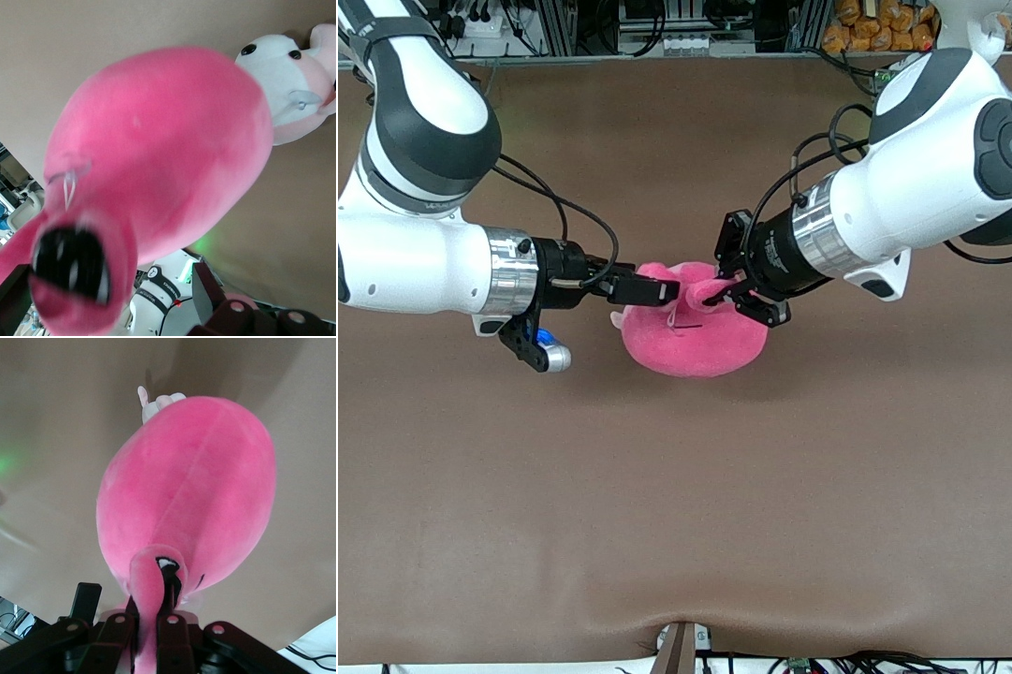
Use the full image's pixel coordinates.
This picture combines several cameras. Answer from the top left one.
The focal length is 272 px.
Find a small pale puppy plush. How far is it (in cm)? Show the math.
Pixel: (297, 84)
Endpoints: (285, 35), (324, 121)
Apparent span = √((324 - 285)² + (121 - 35)²) = 94 px
Actual span ≈ 9.2 cm
Distance = focal length · actual span / apparent span = 272 · 9.2 / 94 = 26.6 cm
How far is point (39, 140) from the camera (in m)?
1.01
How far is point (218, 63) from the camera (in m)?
0.19
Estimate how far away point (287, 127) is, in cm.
26.7
